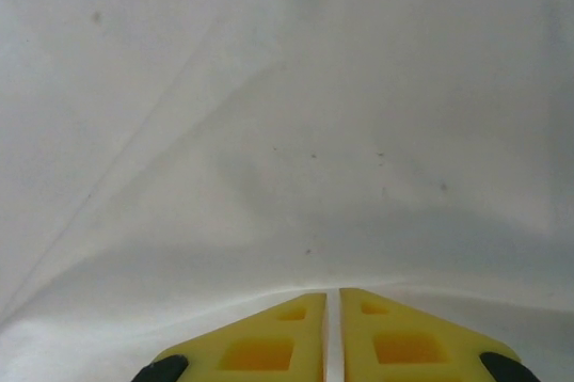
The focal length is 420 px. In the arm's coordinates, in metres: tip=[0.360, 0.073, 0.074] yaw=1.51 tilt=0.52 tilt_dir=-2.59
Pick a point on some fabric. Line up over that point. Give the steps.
Fabric: pixel (257, 99)
Spot straight below the gripper: (385, 245)
Offset right in the picture ≈ -0.048 m
Offset up in the picture ≈ 0.055 m
Picture right, in the arm's axes = (cos(yaw), sin(yaw)) = (cos(1.51), sin(1.51)) = (0.061, 0.998)
Picture up, in the arm's axes = (-sin(yaw), cos(yaw)) = (-0.998, 0.061)
Move = offset right * picture right + offset up * picture up = -0.048 * (0.061, 0.998) + 0.055 * (-0.998, 0.061) = (-0.058, -0.045) m
New position = tip + move = (0.360, 0.073) + (-0.058, -0.045) = (0.302, 0.028) m
Length of the move = sqrt((-0.058)^2 + (-0.045)^2) = 0.073 m
Lined up before moving (within 0.02 m)? 0.073 >= 0.02, so no
